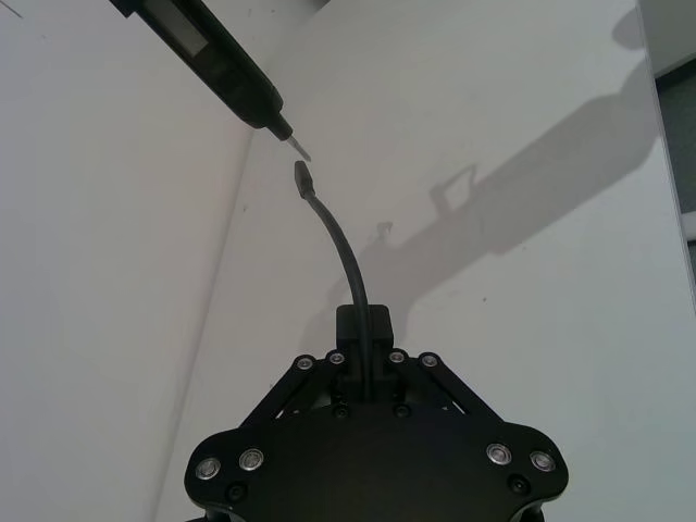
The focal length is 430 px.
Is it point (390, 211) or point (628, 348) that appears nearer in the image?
point (628, 348)

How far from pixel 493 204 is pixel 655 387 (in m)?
0.171

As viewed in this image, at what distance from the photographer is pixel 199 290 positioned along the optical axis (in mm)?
635

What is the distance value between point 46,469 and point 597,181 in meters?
0.562

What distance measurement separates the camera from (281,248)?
20.12 inches

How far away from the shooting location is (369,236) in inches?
16.20

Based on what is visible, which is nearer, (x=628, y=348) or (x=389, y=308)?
(x=628, y=348)

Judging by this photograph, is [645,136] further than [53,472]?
No

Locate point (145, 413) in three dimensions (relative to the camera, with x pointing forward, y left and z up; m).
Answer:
(0.516, 0.245, -0.183)

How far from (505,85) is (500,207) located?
14.7 centimetres

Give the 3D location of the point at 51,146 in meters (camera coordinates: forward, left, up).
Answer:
(0.542, 0.378, 0.149)

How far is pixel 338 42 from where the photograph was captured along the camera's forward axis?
2.304ft

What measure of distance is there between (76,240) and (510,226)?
0.502m

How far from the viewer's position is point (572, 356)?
0.250 meters

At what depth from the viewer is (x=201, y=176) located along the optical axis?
0.716m

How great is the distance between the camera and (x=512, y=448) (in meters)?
0.114

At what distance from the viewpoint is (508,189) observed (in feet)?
1.116

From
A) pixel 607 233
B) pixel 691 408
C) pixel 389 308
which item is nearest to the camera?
pixel 691 408

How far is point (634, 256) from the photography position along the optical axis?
258 mm

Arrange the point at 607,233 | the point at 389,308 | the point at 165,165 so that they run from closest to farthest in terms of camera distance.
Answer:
the point at 607,233 → the point at 389,308 → the point at 165,165

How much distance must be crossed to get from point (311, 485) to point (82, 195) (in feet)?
1.891

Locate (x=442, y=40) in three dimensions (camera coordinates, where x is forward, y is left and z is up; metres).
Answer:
(0.513, -0.115, 0.268)

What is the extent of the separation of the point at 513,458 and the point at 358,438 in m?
0.041
